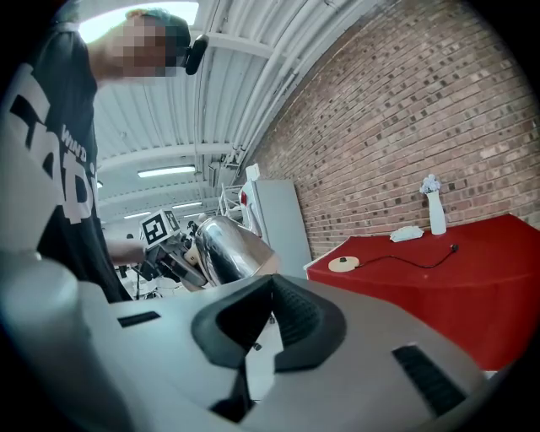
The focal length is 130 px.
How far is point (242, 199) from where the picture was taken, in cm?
approx. 145.1 centimeters
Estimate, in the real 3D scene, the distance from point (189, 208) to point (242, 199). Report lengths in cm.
approx. 401.1 centimeters
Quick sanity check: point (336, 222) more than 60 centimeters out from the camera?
yes
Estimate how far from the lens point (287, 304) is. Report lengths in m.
approx. 0.085 meters
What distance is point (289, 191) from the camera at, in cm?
approx. 148.2 centimeters
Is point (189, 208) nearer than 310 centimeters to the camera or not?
no
